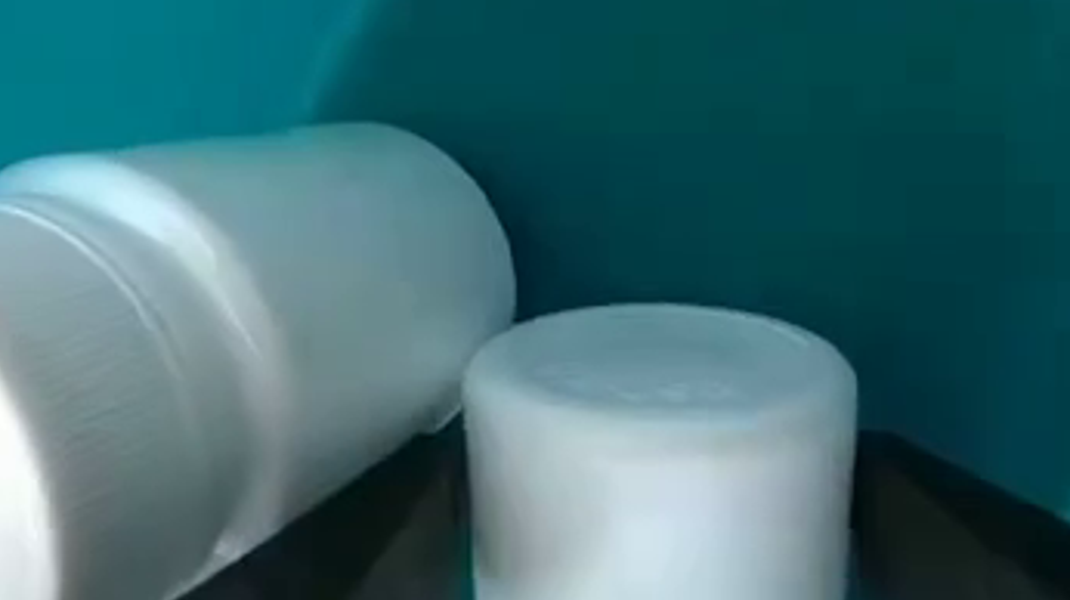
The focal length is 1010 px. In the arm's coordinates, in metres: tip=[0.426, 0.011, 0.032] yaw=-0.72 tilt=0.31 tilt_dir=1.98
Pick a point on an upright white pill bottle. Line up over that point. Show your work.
Upright white pill bottle: at (660, 514)
Spot straight below the gripper: (661, 478)
Offset right in the image: about 0.004 m
Offset up in the image: about 0.006 m (measured parallel to the ground, though from here the point appears below the landing spot)
Image right, in the arm's axes = (cos(yaw), sin(yaw)) = (cos(-0.72), sin(-0.72)) = (0.752, -0.659)
Image up, in the arm's axes = (-sin(yaw), cos(yaw)) = (0.659, 0.752)
Move = offset right * image right + offset up * image up = 0.004 * (0.752, -0.659) + 0.006 * (0.659, 0.752) = (0.007, 0.002) m
New position = tip + move = (0.426, 0.011) + (0.007, 0.002) = (0.433, 0.013) m
Length of the move = sqrt(0.007^2 + 0.002^2) = 0.007 m
Lined up before moving (within 0.02 m)? 0.007 < 0.02, so yes
